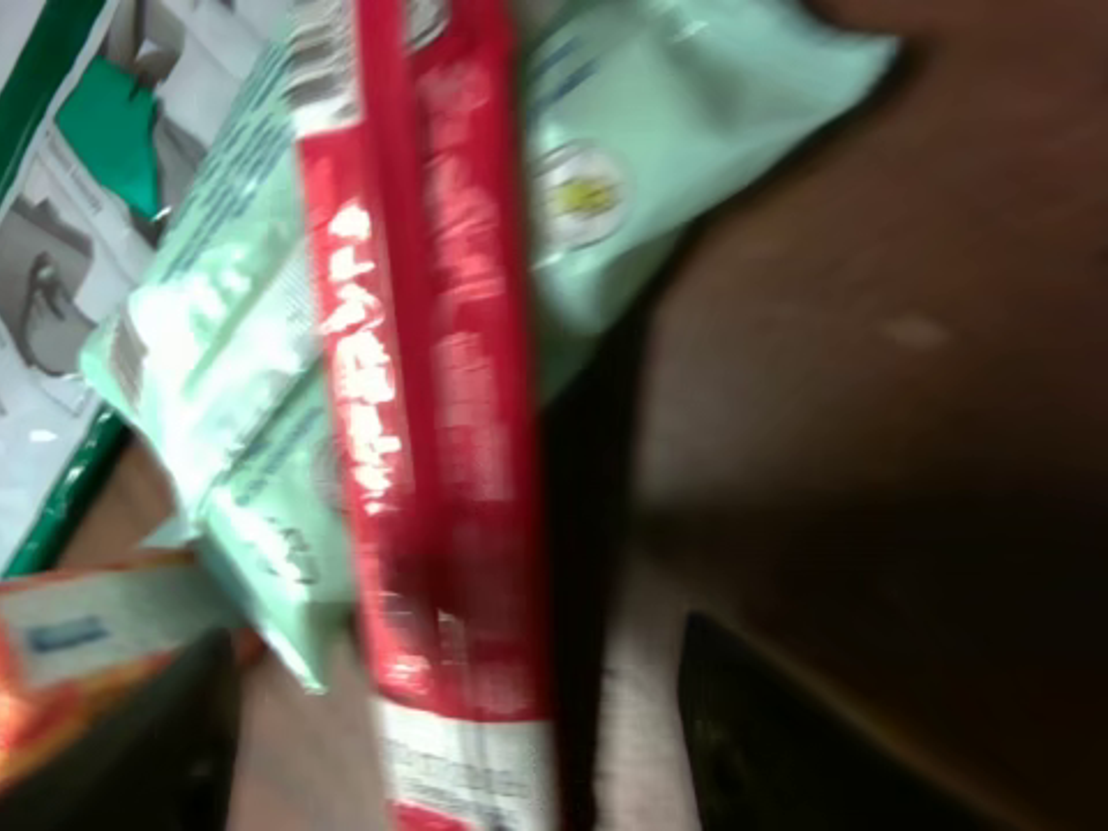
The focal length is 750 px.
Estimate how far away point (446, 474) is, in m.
0.103
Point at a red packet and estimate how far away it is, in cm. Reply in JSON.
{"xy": [402, 100], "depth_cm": 9.3}
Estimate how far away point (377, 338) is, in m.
0.102
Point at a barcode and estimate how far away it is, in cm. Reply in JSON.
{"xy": [322, 93], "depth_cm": 9.7}
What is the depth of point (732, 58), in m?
0.094
